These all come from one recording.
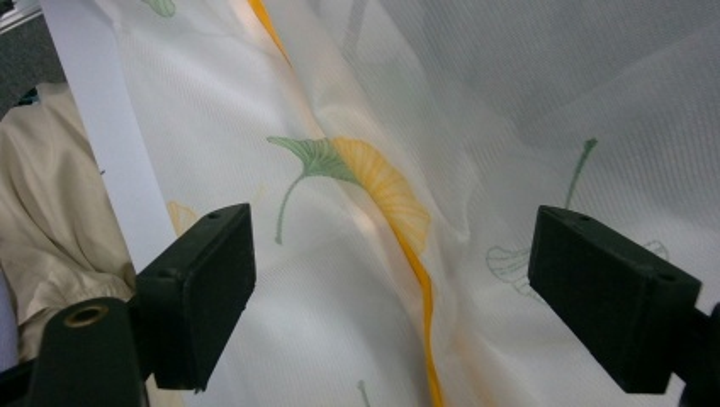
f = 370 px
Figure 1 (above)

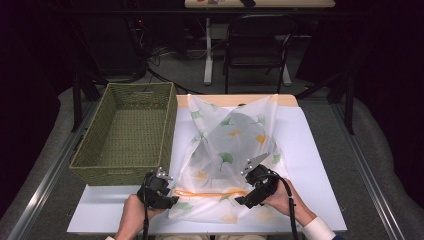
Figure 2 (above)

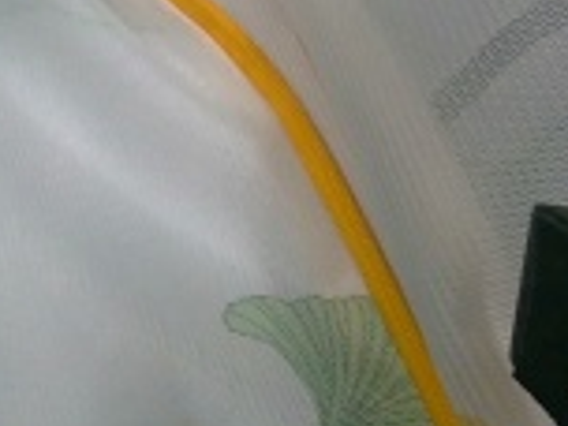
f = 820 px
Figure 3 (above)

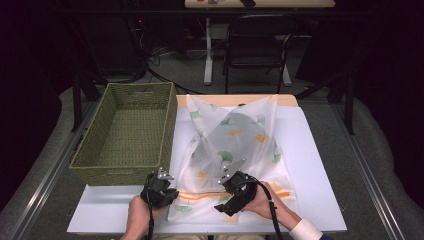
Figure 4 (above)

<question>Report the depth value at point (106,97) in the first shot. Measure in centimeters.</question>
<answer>~18.9 cm</answer>
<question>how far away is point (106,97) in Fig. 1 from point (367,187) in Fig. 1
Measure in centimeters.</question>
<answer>~14.4 cm</answer>
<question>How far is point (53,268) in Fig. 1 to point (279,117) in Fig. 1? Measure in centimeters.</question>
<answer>~19.0 cm</answer>
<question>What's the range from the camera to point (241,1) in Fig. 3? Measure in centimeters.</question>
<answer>~18.0 cm</answer>
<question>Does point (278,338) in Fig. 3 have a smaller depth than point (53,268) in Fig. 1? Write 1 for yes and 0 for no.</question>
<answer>1</answer>
